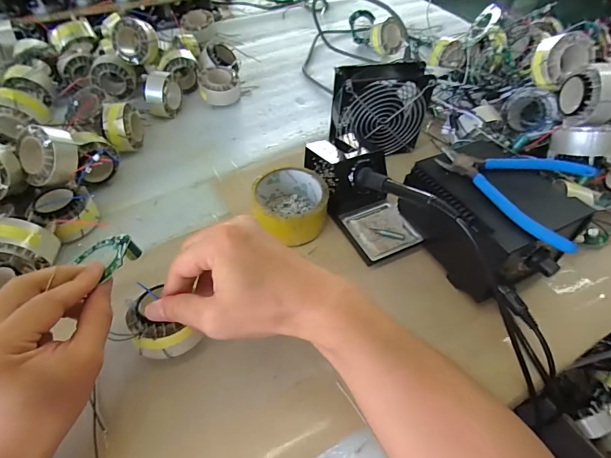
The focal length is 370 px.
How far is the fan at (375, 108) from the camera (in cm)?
48.5
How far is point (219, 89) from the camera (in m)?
0.585
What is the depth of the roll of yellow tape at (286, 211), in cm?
42.0
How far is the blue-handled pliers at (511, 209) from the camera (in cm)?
35.8
